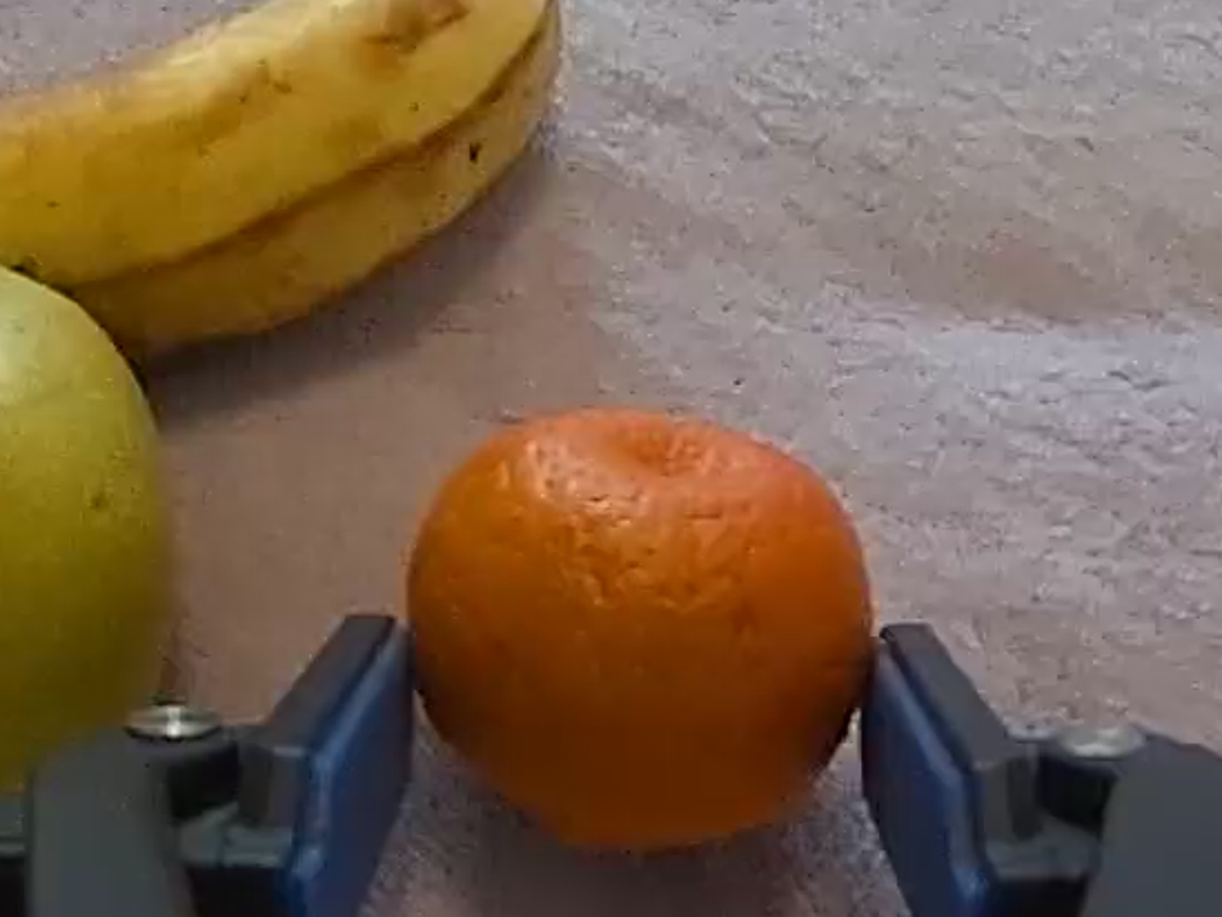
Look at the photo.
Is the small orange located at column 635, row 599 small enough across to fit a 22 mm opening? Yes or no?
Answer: no
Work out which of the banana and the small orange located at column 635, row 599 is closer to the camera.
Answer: the small orange
